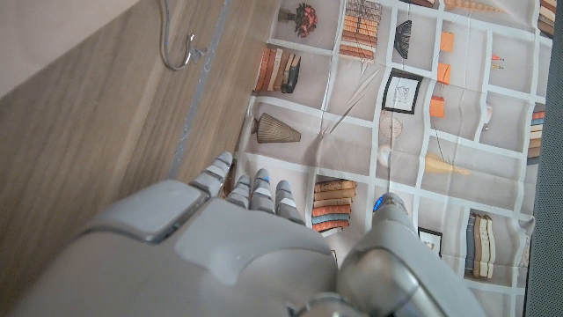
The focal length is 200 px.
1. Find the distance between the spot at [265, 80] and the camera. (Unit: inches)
21.2 inches.
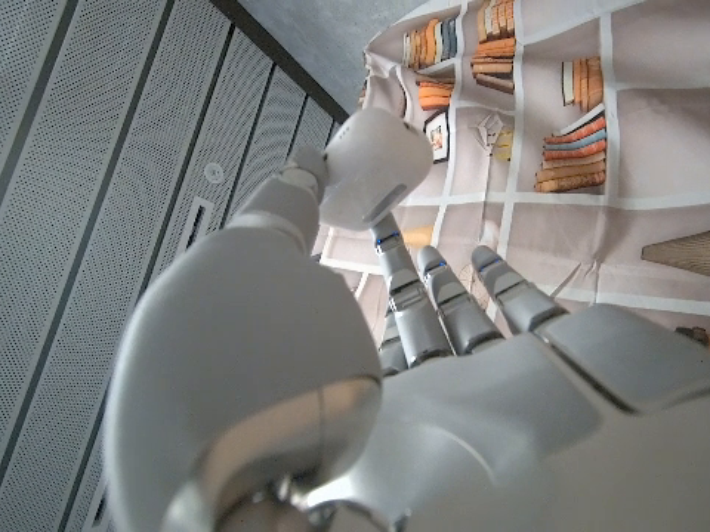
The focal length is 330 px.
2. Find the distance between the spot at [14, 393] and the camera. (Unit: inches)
41.5 inches.
